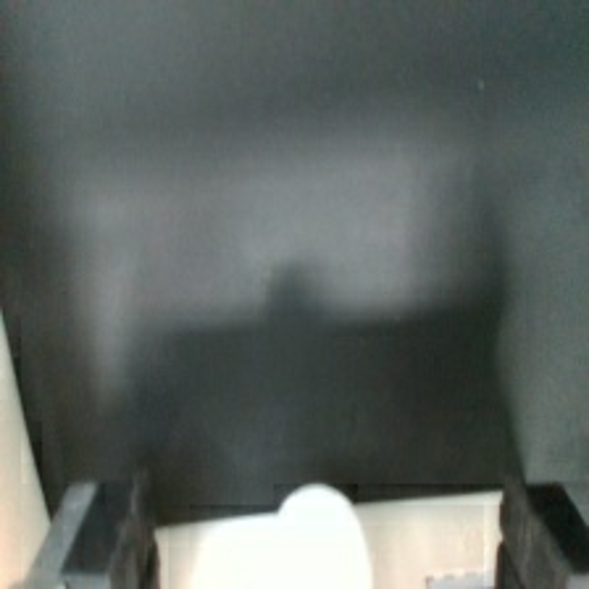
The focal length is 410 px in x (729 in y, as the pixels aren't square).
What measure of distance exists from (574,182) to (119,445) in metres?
0.10

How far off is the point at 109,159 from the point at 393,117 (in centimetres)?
5.1

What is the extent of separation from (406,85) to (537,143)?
0.03m

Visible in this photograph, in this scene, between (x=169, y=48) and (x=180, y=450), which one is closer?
(x=169, y=48)

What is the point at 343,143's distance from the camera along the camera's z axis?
0.248 ft

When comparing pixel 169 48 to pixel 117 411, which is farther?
pixel 117 411

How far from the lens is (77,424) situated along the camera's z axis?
91 mm

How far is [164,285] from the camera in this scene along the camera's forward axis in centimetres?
8.1

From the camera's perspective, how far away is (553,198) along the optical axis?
0.08 meters

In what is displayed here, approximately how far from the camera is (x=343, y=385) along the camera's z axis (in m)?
0.09

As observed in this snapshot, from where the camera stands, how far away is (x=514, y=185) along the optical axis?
3.19 inches

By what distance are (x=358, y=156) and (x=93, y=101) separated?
0.152ft

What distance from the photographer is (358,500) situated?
9.4 cm

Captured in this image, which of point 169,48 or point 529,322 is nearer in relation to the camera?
point 169,48

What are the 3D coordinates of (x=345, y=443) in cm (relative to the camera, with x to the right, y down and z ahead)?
(1.1, 2.0, 9.7)

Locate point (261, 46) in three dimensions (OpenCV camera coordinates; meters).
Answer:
(-0.006, -0.023, 0.070)

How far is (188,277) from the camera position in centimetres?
8.1

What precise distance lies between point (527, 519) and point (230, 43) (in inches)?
2.80

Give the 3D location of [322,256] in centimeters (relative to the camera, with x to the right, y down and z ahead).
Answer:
(0.5, -0.4, 8.2)

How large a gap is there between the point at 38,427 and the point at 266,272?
0.05m

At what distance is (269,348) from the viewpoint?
0.287 ft
